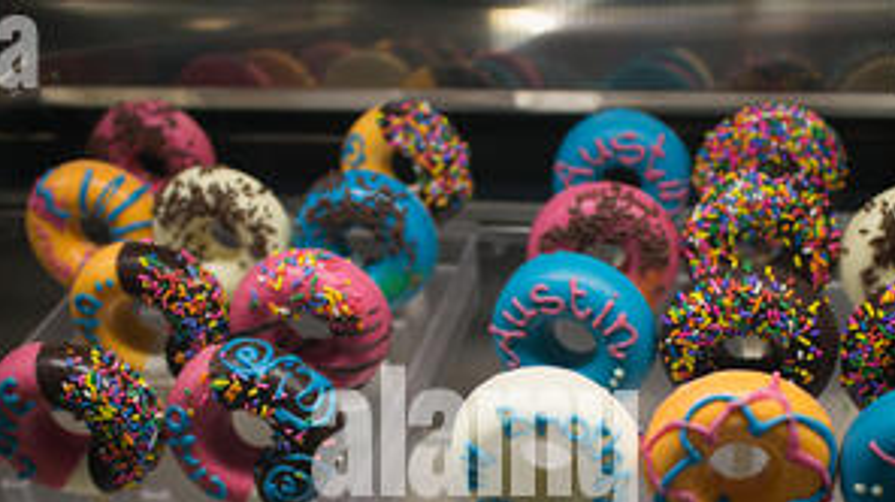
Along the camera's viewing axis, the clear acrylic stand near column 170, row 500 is 89.6cm out.
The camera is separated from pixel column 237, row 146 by 107.6cm.
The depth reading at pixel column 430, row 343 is 95.9cm.
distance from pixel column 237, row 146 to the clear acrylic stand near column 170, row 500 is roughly 26.2cm
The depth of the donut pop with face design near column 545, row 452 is 76.9cm.
